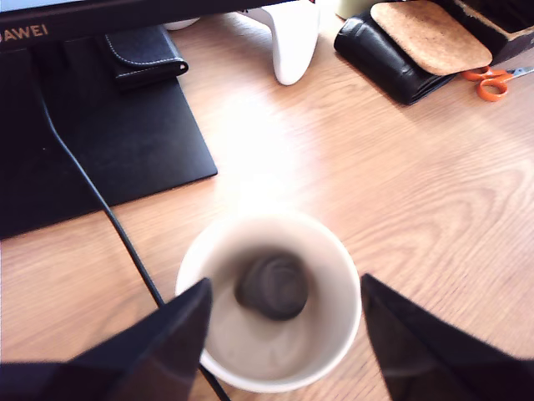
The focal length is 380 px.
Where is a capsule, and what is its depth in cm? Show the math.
Pixel: (272, 286)
Endpoints: (244, 268), (306, 300)
Size in the image = sqrt((306 - 244)^2 + (300 - 268)^2) = 70 px
Actual size: about 4.0 cm
Depth = focal length * actual size / size in the image = 380 * 4.0 / 70 = 21.7 cm
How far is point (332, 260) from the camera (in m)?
0.186
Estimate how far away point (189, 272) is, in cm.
17.1
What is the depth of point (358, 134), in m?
0.329
